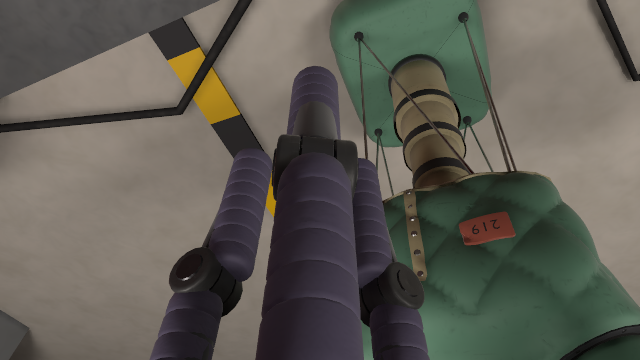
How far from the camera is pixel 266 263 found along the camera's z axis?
7.376ft

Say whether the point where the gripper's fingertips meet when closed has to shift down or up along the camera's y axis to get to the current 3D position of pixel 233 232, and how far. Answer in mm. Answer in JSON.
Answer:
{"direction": "down", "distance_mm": 20}

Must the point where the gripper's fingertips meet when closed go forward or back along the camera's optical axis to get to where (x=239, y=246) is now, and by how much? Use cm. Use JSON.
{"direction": "back", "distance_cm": 2.1}

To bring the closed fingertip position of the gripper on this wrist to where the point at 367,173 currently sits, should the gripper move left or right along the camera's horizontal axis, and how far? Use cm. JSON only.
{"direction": "right", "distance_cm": 2.0}

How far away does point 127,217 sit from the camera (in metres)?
2.070

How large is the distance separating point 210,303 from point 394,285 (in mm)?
47

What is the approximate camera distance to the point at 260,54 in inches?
57.03

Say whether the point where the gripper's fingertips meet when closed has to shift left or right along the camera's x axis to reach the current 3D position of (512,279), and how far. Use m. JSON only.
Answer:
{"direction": "right", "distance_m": 0.236}

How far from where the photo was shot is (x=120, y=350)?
3072mm

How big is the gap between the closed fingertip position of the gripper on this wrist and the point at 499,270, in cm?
45.3

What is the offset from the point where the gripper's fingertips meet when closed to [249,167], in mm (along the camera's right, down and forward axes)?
(-19, 1, 2)

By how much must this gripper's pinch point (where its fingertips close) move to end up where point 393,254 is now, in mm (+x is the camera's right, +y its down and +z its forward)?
(26, 27, -12)

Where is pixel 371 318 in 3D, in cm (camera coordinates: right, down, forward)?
(1.4, 3.7, 10.8)

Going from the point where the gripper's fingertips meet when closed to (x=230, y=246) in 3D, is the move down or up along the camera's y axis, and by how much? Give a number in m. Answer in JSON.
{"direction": "down", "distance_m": 0.023}

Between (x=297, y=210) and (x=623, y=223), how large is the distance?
230.6 centimetres

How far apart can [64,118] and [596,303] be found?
6.106 ft

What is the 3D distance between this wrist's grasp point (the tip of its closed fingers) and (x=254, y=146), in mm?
1598

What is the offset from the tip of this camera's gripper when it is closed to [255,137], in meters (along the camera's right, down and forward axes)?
(-0.264, -0.171, 1.547)

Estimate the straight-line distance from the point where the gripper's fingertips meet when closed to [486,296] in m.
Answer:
0.442

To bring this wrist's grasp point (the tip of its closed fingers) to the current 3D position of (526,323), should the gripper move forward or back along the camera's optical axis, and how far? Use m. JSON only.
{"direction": "forward", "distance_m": 0.344}
